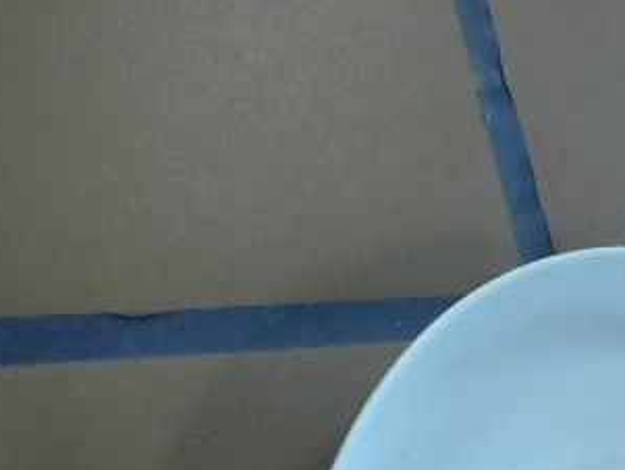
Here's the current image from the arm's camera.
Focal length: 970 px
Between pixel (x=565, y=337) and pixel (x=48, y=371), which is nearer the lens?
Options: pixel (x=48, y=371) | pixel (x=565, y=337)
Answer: pixel (x=48, y=371)
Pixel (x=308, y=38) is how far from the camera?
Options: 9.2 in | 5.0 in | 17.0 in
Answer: 9.2 in
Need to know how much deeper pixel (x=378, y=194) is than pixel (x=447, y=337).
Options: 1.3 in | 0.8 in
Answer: 1.3 in
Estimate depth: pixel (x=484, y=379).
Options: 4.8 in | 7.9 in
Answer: 7.9 in
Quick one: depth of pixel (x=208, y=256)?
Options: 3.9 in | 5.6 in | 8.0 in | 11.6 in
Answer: 8.0 in
